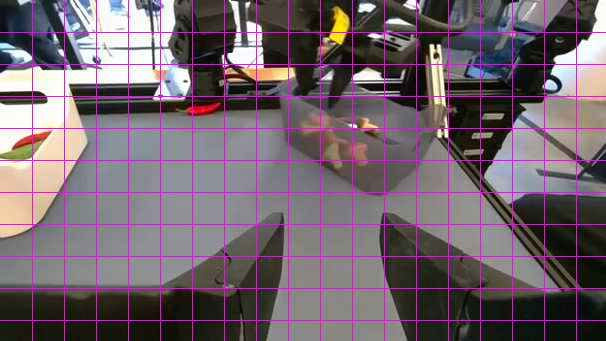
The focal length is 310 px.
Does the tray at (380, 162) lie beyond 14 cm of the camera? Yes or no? yes
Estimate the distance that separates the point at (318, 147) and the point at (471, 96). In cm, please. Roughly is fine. about 35 cm
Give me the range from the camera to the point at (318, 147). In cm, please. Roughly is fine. about 39 cm
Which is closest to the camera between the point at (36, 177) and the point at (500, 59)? the point at (36, 177)
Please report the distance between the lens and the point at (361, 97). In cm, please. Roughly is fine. about 44 cm
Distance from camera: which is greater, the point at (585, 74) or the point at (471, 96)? the point at (585, 74)
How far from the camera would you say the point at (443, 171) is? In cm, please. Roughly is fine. about 42 cm
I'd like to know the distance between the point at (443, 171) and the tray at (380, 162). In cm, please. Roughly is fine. about 13 cm
